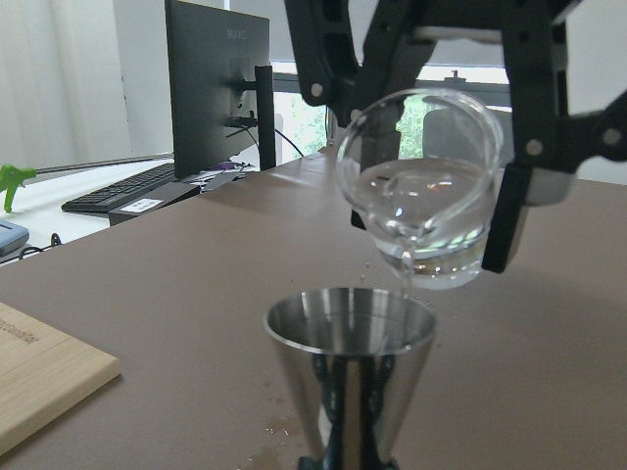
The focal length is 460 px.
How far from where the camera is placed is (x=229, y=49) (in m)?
1.009

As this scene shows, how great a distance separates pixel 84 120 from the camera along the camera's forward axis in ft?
7.722

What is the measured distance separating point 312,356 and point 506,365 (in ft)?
1.228

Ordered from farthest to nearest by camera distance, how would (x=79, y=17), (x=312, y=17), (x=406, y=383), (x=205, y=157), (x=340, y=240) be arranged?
1. (x=79, y=17)
2. (x=205, y=157)
3. (x=340, y=240)
4. (x=312, y=17)
5. (x=406, y=383)

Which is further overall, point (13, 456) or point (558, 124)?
point (13, 456)

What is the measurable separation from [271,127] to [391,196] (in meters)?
0.997

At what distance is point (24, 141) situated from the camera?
2.476 metres

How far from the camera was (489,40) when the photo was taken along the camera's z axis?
152 mm

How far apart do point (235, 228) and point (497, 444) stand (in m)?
0.509

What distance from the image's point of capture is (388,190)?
0.146m

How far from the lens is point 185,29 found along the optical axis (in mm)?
829

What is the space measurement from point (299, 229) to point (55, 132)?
2.181m

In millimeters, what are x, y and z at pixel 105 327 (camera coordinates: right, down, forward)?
(-216, 93, 472)

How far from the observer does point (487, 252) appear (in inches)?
6.31

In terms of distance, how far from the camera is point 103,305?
0.512 meters

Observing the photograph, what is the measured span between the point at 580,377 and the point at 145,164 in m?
1.403

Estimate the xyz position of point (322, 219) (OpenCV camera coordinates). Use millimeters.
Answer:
(15, -31, 783)

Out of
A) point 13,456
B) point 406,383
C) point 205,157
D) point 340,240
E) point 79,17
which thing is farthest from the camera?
point 79,17

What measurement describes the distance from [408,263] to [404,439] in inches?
9.78

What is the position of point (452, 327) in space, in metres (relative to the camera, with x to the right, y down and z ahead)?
(0.147, 0.096, 0.484)

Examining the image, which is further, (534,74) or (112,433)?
(112,433)

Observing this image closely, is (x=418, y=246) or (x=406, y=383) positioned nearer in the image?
(x=406, y=383)

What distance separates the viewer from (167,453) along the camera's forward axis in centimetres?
32.8
